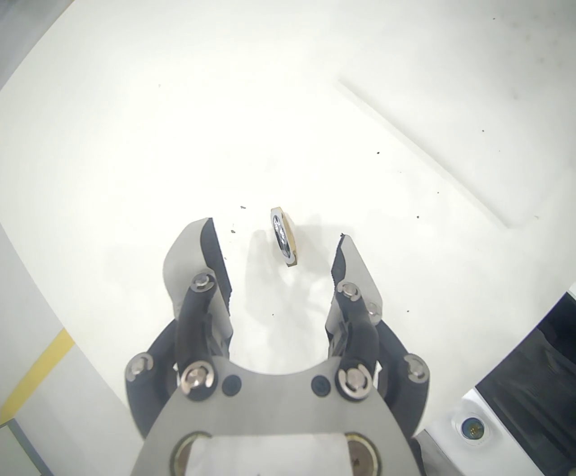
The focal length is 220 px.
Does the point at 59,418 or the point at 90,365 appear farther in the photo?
the point at 59,418

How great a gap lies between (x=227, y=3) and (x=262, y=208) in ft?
0.693

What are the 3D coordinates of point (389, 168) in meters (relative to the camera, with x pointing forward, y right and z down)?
(0.178, 0.092, -0.058)

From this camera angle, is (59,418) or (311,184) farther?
(59,418)

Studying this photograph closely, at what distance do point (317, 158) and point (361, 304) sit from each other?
138 mm

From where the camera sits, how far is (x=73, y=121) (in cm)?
21.2

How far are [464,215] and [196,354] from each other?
216mm

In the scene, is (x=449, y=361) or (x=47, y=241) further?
(x=47, y=241)

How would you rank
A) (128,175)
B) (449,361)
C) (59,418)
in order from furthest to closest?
(59,418) > (128,175) > (449,361)

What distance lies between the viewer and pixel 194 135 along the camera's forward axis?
0.196m

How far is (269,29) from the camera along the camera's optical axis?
19.1cm

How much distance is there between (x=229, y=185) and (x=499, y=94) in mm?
249

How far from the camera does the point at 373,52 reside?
0.179 meters

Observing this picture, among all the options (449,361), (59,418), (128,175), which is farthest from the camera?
(59,418)

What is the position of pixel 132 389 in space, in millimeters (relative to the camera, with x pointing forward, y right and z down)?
(60, -44, 45)

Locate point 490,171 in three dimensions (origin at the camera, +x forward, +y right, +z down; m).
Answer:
(0.169, 0.176, -0.055)

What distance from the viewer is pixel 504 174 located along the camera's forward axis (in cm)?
16.7

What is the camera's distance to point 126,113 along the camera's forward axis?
0.672 ft

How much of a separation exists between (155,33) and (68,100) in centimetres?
12.0

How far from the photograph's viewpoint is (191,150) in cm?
19.6

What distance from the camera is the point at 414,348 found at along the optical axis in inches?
6.95

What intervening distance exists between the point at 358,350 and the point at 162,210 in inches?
7.79

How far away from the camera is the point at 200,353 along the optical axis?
0.062 meters
